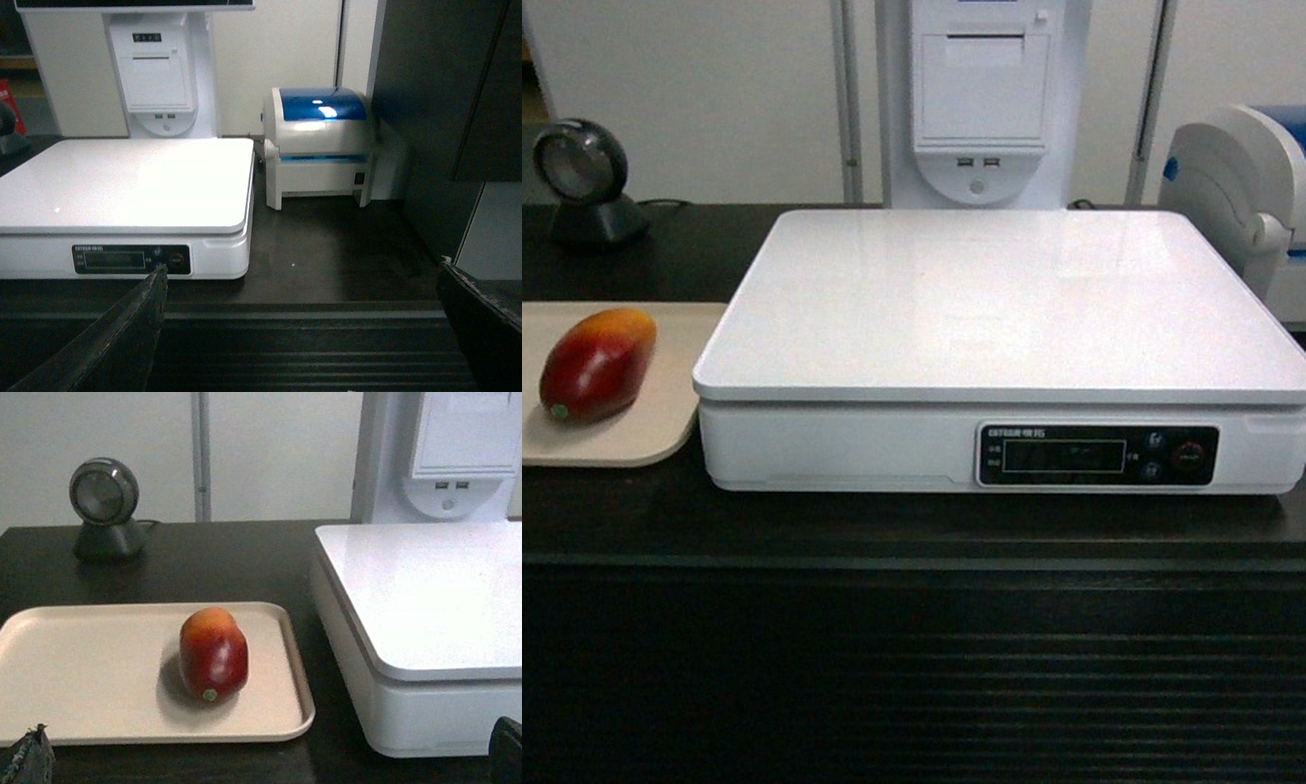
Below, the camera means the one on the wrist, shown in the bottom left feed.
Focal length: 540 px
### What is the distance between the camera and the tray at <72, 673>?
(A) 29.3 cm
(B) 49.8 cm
B

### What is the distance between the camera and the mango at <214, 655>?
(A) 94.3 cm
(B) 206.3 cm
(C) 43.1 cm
C

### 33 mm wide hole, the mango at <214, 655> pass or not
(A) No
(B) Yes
A

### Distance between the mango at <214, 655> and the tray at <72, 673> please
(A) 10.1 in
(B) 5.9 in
B

